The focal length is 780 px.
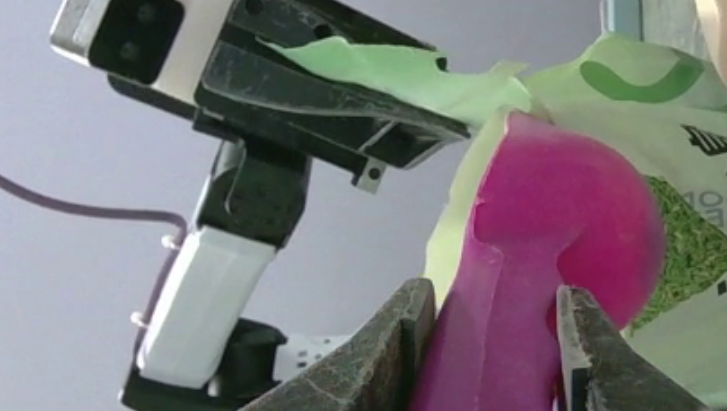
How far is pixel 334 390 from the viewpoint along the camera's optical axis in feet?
0.305

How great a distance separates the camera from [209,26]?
376mm

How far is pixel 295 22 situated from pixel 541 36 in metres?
0.594

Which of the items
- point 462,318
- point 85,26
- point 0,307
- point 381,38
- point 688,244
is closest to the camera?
point 462,318

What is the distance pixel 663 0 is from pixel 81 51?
451 mm

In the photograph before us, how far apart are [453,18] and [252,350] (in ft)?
1.466

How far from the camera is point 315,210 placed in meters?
0.958

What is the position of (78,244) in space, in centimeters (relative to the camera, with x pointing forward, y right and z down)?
(101.2, -32.8, 4.6)

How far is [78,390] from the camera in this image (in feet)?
3.434

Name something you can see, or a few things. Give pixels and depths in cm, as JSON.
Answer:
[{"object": "magenta scoop", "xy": [494, 399], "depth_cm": 10.3}]

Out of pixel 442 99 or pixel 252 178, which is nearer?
pixel 442 99

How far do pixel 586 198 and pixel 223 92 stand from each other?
22.8 centimetres

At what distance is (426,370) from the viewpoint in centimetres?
11.2

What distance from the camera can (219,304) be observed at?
0.578 m

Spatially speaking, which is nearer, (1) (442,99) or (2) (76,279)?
(1) (442,99)

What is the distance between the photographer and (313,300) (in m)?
0.979

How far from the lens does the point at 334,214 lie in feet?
3.141

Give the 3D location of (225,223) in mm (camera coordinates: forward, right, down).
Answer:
(515, -83, 11)
